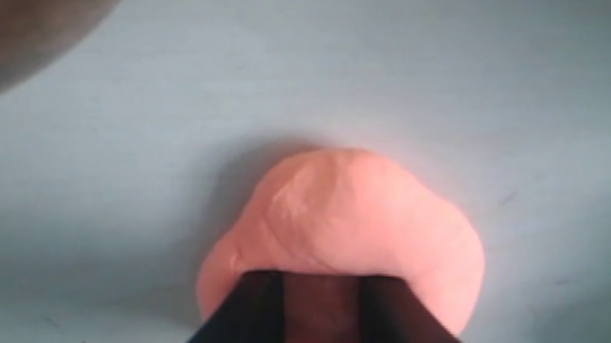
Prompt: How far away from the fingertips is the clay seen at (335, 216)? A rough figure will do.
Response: 0.02 m

